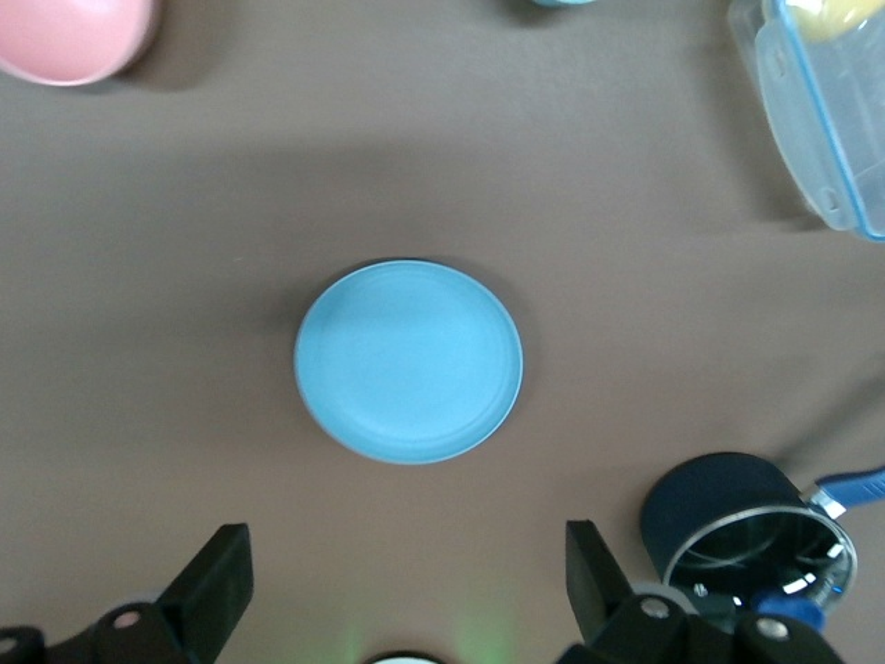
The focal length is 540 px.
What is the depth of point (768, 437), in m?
0.519
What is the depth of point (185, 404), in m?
0.512
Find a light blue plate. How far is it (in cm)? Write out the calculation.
Position in the image: (410, 352)
Edge pixels: (295, 361), (522, 361)
Span in pixels = 522 − 295 = 227 px
True span ≈ 20.4 cm
Distance from the camera = focal length × true span / span in pixels = 540 × 20.4 / 227 = 48.5 cm
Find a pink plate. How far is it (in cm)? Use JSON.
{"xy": [57, 42], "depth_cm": 37.8}
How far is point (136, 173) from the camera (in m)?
0.427
